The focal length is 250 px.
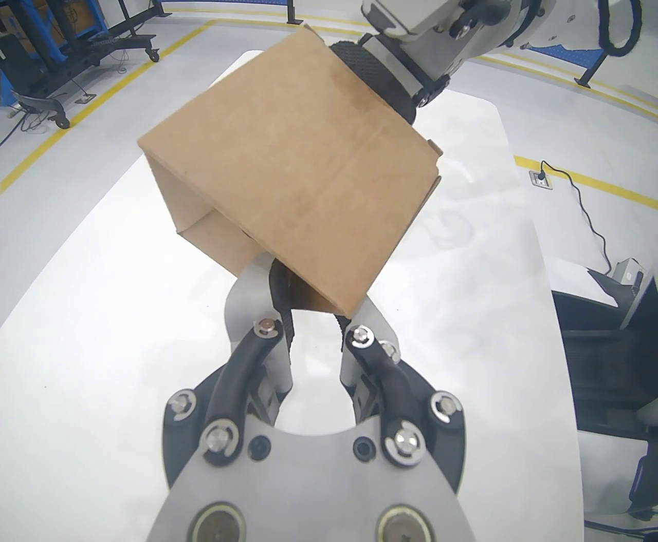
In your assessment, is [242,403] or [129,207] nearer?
[242,403]

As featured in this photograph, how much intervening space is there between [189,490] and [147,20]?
4163 mm

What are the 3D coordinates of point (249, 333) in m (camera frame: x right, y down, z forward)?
(-0.023, 0.021, 0.087)

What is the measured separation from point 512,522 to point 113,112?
2.34m

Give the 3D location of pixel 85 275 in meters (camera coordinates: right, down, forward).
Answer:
(-0.252, 0.000, 0.259)

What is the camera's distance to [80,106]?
5.020 feet

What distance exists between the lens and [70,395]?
198mm

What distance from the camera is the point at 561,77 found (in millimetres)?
2087

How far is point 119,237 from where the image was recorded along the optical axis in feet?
0.94

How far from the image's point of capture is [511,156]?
1.415ft

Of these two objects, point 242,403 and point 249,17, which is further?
point 249,17

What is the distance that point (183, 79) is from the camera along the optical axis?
1705 millimetres

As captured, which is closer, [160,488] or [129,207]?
[160,488]

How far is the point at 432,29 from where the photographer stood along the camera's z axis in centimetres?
12.1

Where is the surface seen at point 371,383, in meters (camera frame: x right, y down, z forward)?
(0.019, 0.035, 0.079)

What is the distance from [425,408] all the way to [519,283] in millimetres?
319

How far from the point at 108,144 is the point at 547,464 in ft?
6.60

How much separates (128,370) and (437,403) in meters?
0.25

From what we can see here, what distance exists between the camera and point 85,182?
1.17 meters

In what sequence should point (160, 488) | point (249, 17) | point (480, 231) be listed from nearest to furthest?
1. point (160, 488)
2. point (480, 231)
3. point (249, 17)

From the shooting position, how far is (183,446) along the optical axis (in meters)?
0.06

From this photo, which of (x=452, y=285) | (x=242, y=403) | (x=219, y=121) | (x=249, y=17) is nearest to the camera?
(x=242, y=403)

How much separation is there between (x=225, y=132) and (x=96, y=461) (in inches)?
10.15
